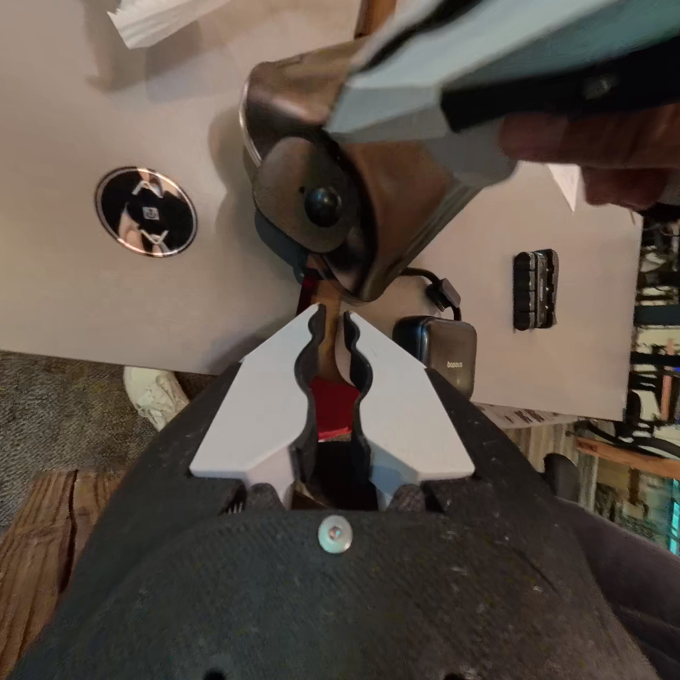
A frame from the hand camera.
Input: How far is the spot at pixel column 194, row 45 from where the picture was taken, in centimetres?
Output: 12.3 cm
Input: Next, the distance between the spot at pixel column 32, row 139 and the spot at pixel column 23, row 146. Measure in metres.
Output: 0.004 m
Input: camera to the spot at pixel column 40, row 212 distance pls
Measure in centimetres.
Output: 9.8 cm
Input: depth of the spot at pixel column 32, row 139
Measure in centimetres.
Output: 9.6 cm
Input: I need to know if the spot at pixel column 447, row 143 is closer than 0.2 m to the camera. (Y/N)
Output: Y
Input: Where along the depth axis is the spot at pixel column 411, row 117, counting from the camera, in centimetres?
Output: 9.0 cm
